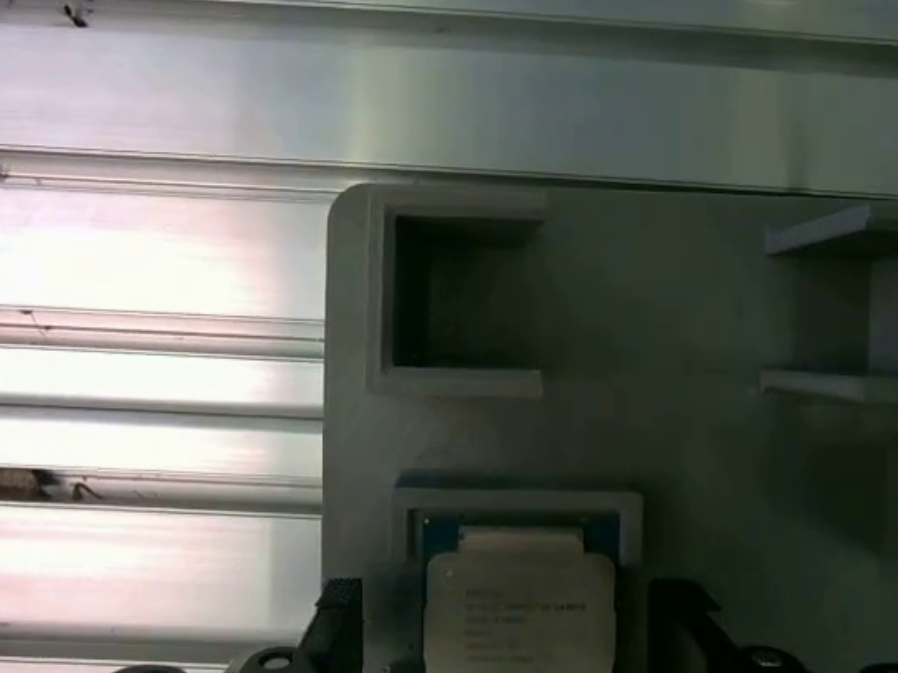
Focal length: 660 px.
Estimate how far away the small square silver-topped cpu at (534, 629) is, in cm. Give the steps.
Real size ≈ 4.3 cm
Edge pixels: (424, 629), (616, 629)
Size in the image = 616 - 424 = 192 px
Depth = focal length × real size / size in the image = 660 × 4.3 / 192 = 14.8 cm
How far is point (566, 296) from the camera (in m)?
0.159
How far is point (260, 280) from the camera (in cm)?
16.3
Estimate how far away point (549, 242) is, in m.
0.159
